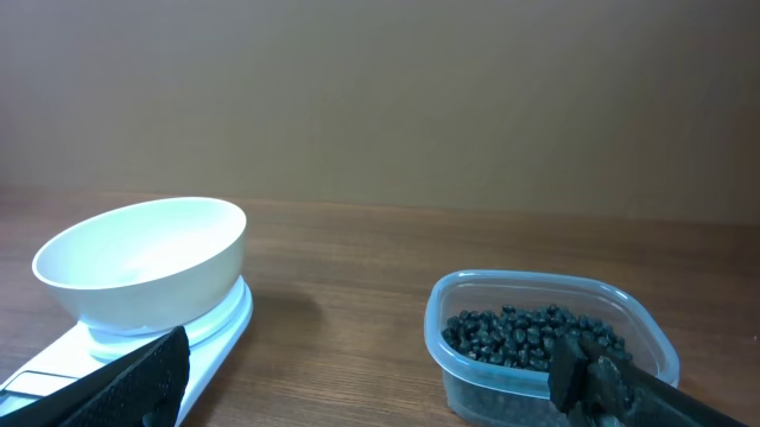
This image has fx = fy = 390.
In the photo, does the scale @ (86, 348) appear to the left of the hand? Yes.
Would the gripper still be short of the scale @ (86, 348) after advancing 8.6 centimeters in the direction it points? Yes.
